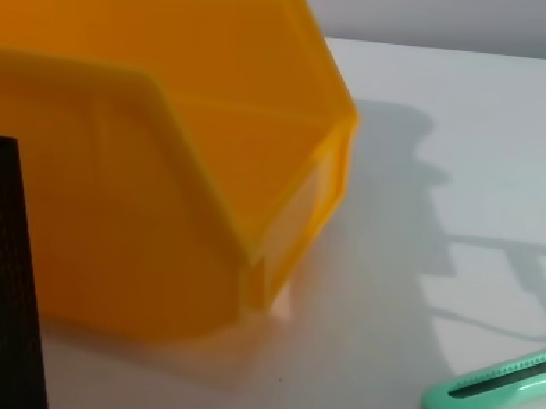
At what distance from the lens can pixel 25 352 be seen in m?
0.261

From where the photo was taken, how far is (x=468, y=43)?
698 millimetres

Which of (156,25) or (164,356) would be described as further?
(156,25)

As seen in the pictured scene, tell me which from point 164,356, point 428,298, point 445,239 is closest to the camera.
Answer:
point 164,356

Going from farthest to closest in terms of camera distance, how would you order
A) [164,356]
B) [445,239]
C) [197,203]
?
[445,239], [164,356], [197,203]

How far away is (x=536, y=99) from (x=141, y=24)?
30.9 cm

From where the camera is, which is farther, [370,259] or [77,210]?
[370,259]

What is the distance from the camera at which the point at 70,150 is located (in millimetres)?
288

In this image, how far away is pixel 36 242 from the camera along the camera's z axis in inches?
12.47

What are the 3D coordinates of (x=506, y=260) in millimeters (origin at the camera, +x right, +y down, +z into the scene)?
(107, 26, 400)

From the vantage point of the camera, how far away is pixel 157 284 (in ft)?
0.997

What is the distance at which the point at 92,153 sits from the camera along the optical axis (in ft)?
0.935

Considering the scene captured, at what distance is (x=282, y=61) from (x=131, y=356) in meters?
0.147

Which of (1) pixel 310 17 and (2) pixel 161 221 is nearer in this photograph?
(2) pixel 161 221

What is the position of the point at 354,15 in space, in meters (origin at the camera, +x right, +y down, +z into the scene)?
(0.067, -0.155, 0.705)

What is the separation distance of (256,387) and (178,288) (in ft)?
0.157

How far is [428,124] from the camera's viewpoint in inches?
21.37

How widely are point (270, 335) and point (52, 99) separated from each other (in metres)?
0.129

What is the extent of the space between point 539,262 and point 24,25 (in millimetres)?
270

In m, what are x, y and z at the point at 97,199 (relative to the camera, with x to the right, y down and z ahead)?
(-0.061, -0.002, 0.294)

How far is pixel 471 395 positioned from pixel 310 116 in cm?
14.3

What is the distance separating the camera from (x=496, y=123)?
54.8 centimetres

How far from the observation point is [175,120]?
0.267 m
